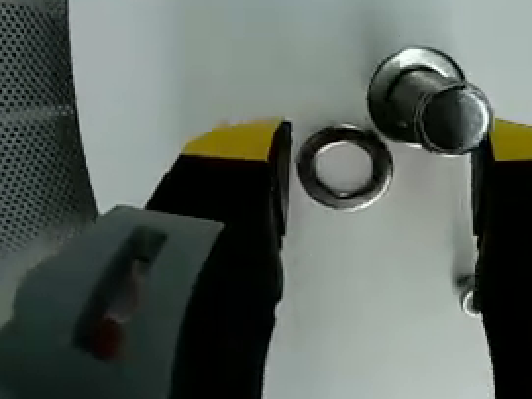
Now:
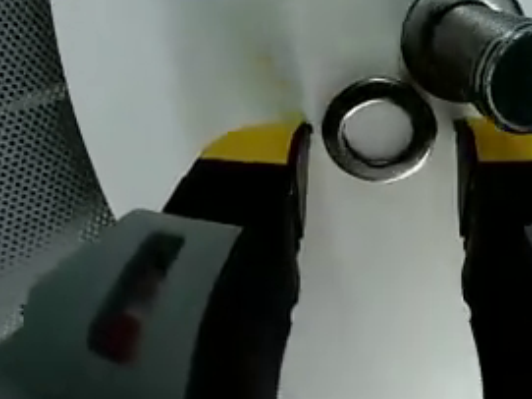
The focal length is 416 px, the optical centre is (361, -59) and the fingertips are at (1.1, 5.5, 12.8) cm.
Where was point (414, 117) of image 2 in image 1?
[374, 158]
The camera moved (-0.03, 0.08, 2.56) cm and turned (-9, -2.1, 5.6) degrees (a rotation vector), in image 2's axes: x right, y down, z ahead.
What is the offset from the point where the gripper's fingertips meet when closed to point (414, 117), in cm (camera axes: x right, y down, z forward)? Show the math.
Same point in image 1: (374, 158)
Lens distortion: too large to triangulate
Depth ≈ 11.2 cm
Right of the camera ≈ 1.5 cm
Down from the camera ≈ 5.1 cm
Offset = (right, down, depth) − fingertips = (1.5, 5.1, 11.2) − (1.1, 5.5, 12.8) = (0.4, -0.4, -1.6) cm
Between the fingers? yes
